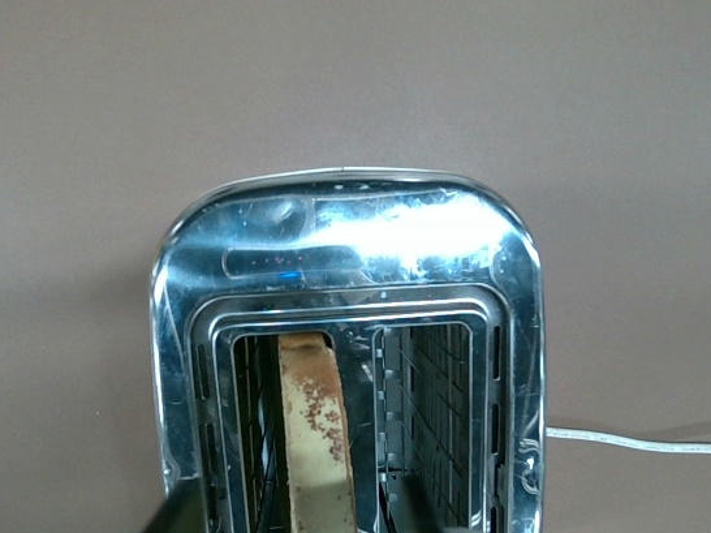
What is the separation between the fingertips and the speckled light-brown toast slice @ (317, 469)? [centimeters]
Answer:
approx. 1.1 cm
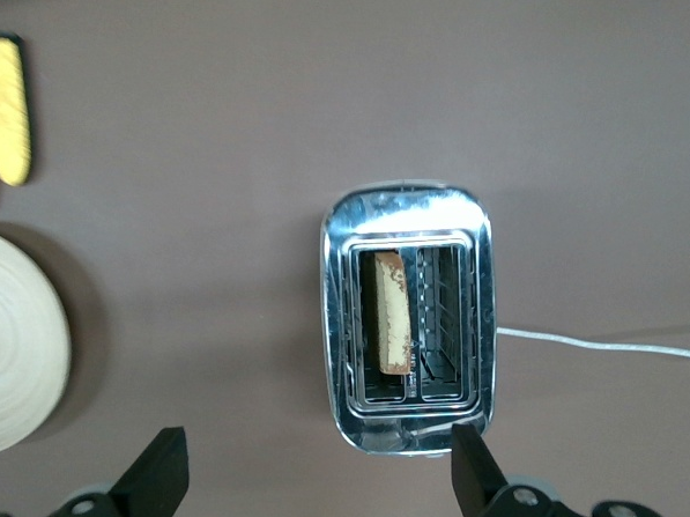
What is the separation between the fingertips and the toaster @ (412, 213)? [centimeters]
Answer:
approx. 25.9 cm
